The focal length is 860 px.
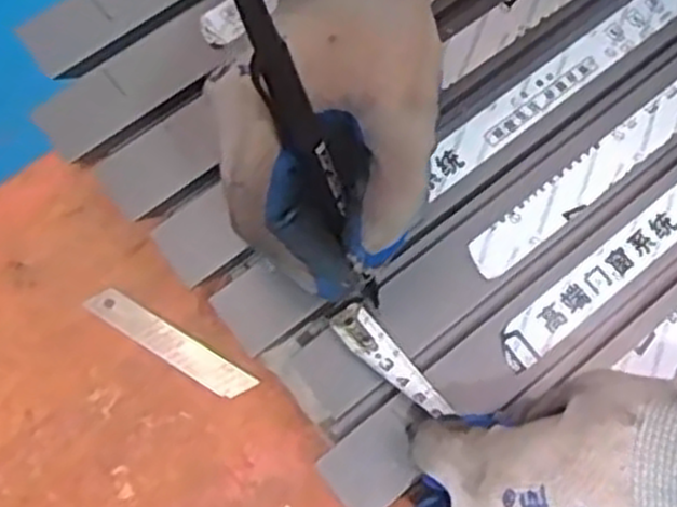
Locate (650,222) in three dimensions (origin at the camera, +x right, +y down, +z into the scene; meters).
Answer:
(0.145, -0.014, 0.386)

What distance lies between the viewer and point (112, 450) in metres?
0.466

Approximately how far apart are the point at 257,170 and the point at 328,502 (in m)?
0.209

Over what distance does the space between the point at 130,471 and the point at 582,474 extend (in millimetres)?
263

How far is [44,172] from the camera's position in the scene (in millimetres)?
507

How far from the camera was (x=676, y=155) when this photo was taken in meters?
0.395

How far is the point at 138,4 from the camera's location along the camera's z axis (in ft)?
1.405

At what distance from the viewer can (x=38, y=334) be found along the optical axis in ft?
1.590

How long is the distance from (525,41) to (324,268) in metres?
0.166

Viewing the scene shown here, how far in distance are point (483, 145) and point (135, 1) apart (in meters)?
0.183

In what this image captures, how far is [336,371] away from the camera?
38.4 centimetres

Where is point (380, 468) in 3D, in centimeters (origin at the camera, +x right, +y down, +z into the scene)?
(1.9, 8.9, 36.6)

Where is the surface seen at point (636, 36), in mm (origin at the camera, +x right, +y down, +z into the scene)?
(149, -109, 411)

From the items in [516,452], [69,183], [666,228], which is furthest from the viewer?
[69,183]

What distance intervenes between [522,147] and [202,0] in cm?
17.2

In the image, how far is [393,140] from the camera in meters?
0.320

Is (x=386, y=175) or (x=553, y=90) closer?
(x=386, y=175)

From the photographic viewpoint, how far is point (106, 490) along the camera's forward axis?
18.12 inches

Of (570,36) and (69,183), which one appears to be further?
(69,183)

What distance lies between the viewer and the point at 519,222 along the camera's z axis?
1.284 ft

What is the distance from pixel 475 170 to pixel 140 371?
0.210 m

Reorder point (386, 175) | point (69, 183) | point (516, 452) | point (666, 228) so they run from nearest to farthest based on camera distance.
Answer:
point (516, 452) → point (386, 175) → point (666, 228) → point (69, 183)
